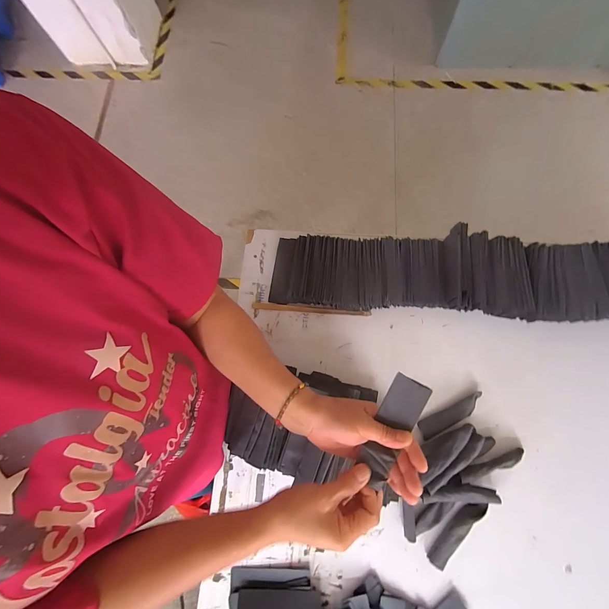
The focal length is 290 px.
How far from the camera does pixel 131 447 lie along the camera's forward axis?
26.7 cm

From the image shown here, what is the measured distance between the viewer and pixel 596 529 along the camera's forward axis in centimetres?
54.5

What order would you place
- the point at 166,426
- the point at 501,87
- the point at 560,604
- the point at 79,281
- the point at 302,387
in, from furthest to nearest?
the point at 501,87 > the point at 560,604 > the point at 302,387 > the point at 166,426 > the point at 79,281

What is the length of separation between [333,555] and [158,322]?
0.561 meters

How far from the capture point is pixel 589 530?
54.2 cm

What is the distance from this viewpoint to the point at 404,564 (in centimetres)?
53.4

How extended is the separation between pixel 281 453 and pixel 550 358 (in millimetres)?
592

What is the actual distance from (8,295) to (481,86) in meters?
2.559

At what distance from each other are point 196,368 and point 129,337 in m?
0.119

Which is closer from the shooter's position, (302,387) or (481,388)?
(302,387)

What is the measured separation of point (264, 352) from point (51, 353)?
224 millimetres

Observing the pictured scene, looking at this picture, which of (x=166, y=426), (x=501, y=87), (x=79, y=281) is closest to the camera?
(x=79, y=281)

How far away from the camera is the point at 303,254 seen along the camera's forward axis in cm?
67.8

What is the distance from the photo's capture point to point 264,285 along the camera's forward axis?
69.7 cm

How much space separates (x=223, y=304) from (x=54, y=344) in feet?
0.677

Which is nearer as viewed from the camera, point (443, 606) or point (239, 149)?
point (443, 606)

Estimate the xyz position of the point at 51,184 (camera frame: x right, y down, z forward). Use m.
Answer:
(-0.158, -0.075, 0.190)

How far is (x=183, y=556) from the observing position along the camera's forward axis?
311mm

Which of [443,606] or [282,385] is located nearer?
[282,385]

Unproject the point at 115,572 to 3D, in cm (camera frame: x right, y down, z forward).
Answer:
(-19.2, 27.4, 29.9)

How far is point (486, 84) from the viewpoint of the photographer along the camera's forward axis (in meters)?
1.874

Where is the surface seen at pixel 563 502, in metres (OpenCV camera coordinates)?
(0.505, 0.386, 0.547)

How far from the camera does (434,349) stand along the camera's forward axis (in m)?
0.636
